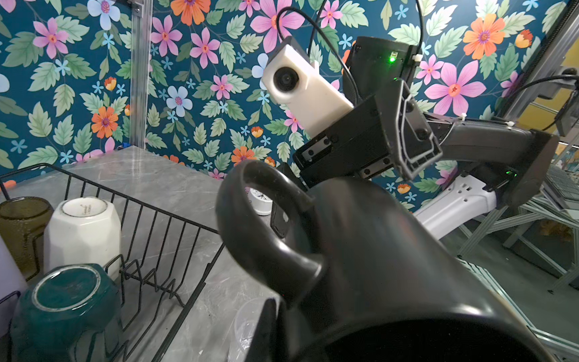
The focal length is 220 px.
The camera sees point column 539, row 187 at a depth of 354 mm.
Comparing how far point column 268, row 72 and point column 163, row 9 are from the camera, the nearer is point column 268, row 72.
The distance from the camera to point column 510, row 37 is 548 mm.
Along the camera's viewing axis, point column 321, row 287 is 66 mm out.
